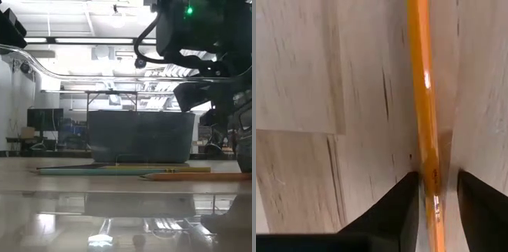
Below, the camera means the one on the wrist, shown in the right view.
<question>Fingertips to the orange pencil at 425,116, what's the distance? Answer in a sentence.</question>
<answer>From the fingertips, the distance to the orange pencil at 425,116 comes to 1.3 in.</answer>
